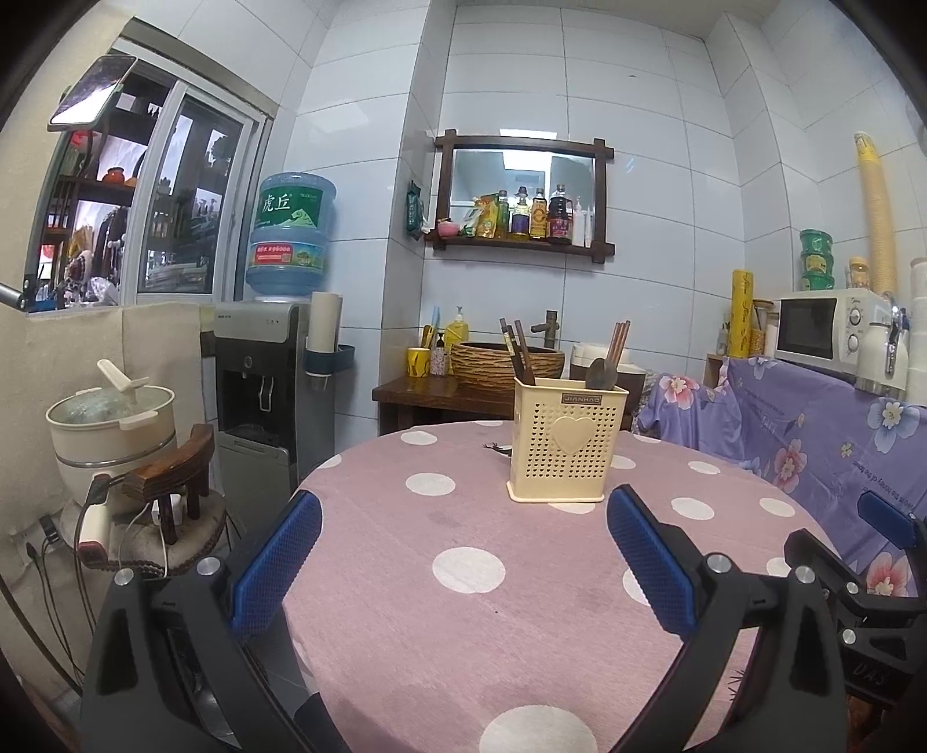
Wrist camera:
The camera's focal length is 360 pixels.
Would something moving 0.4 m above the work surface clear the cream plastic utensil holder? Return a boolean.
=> True
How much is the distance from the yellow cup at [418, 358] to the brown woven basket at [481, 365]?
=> 0.35 m.
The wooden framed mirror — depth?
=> 1.34 m.
